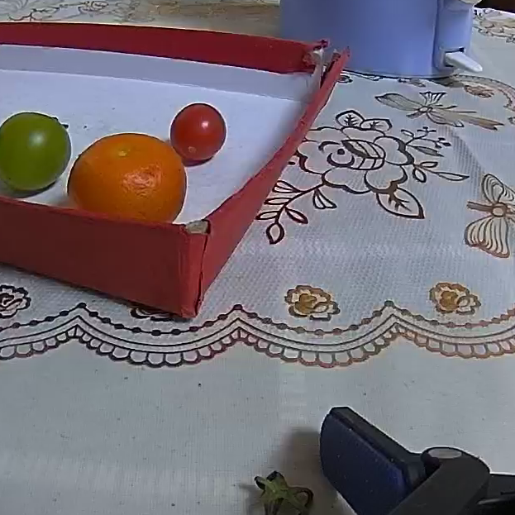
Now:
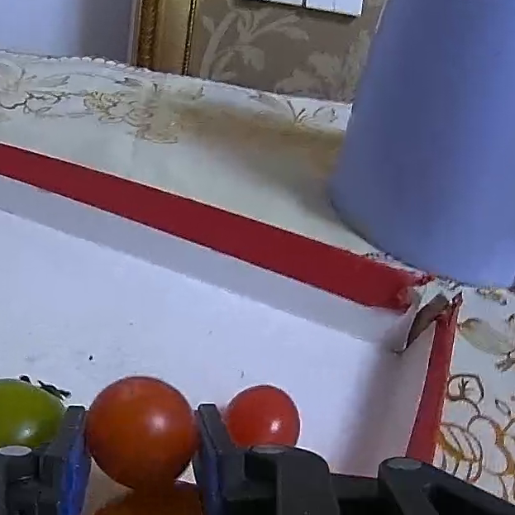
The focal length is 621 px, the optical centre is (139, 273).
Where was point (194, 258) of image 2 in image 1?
[157, 67]
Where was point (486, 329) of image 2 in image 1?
[402, 98]
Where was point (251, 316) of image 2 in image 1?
[202, 95]
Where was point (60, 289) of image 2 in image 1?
[63, 100]
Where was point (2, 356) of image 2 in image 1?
hidden
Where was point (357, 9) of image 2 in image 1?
out of view
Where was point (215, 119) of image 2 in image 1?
[186, 5]
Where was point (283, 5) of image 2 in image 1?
out of view
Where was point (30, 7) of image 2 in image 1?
out of view
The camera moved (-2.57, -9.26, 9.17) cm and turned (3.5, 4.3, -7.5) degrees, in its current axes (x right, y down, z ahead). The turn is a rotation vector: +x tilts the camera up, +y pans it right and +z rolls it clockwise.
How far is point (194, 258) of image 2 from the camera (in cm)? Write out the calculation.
Same point in image 1: (157, 67)
Lens distortion: too large to triangulate
Depth: about 26.8 cm
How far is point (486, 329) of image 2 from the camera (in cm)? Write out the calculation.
Same point in image 1: (402, 98)
Lens distortion: too large to triangulate
Depth: about 26.9 cm
